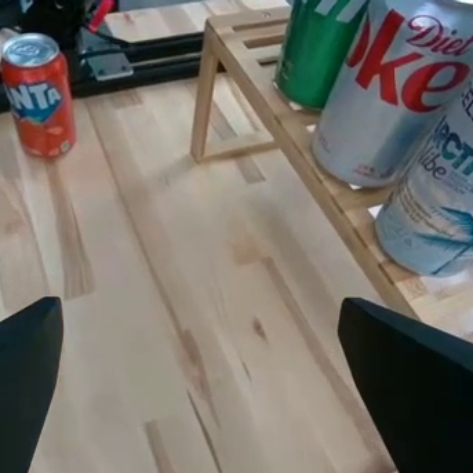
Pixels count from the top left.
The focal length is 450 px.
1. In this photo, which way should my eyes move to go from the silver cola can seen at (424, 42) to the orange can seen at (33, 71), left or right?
left
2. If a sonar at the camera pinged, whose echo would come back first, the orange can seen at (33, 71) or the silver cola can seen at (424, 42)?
the silver cola can
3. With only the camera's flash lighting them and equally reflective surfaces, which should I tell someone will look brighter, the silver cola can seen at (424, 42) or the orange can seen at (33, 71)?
the silver cola can
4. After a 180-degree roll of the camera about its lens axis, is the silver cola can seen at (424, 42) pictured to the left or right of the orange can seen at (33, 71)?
left
